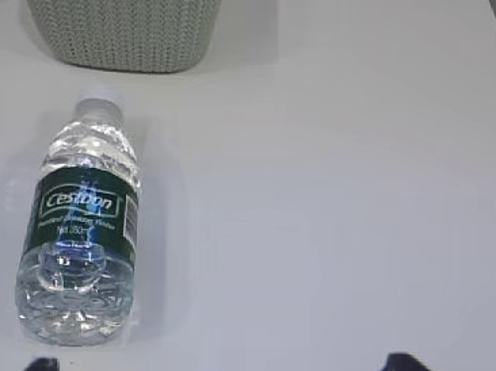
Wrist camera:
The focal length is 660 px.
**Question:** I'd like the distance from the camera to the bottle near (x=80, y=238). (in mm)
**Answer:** 339 mm

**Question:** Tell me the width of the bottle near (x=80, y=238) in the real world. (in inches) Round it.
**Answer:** 2 in

